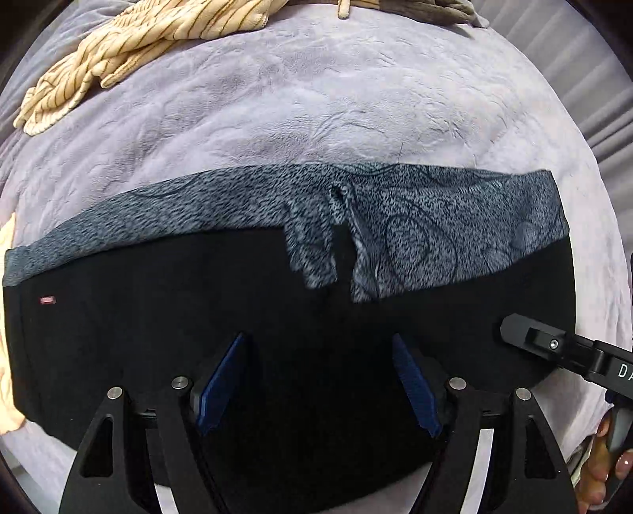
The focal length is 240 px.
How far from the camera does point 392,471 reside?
106mm

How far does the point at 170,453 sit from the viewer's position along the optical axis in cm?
4.1

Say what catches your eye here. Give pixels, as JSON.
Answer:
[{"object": "cream striped garment", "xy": [131, 44]}, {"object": "lavender bedspread", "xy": [317, 107]}, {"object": "grey fleecy lining band", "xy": [222, 202]}]
